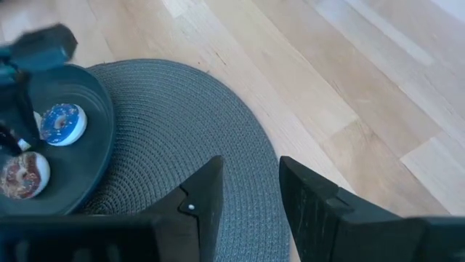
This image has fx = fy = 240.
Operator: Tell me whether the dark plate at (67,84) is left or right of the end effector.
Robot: Left
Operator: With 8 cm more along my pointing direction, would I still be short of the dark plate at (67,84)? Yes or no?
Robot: Yes
